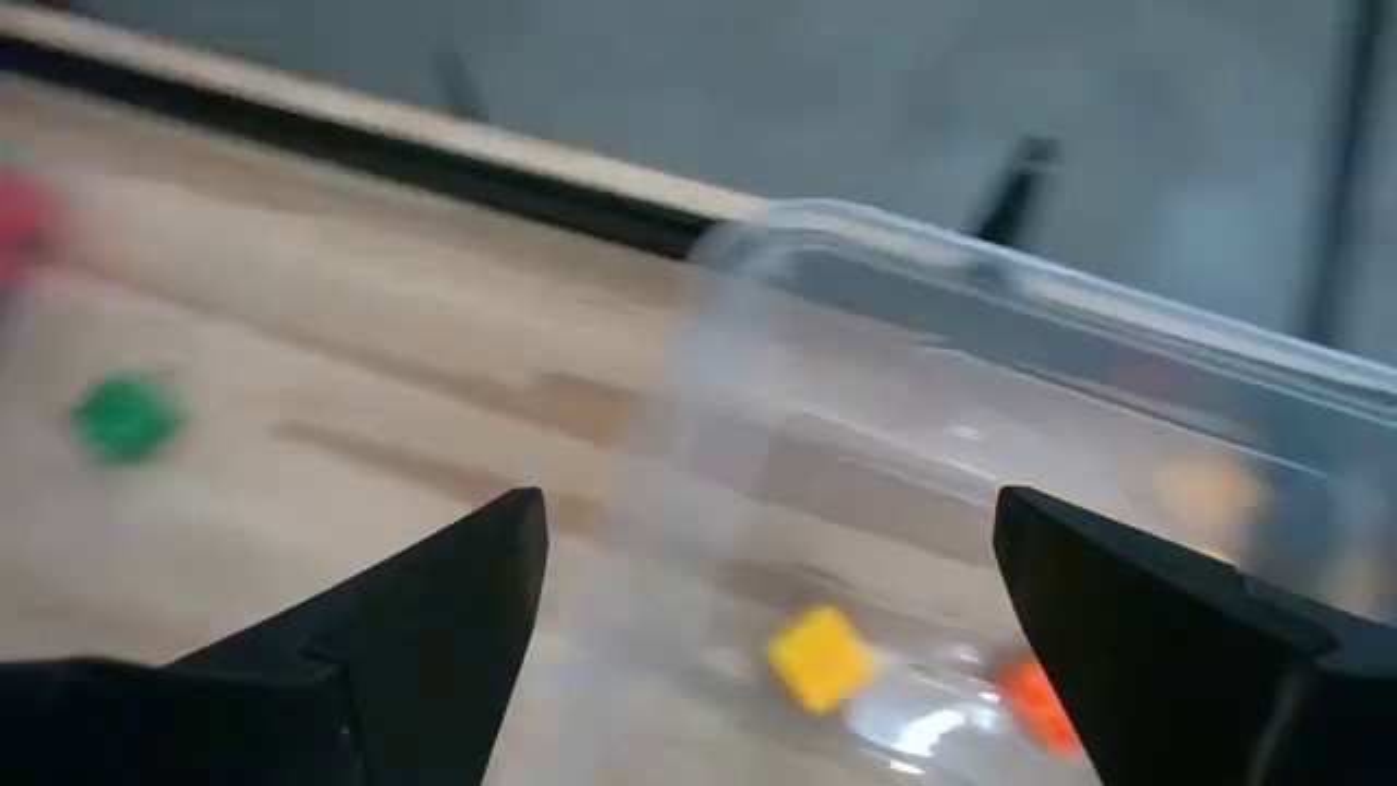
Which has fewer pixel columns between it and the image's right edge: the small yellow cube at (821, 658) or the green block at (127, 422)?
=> the small yellow cube
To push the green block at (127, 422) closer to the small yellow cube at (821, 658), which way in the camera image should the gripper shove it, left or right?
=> right
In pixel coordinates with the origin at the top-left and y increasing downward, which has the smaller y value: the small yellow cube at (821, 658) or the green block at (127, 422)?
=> the green block
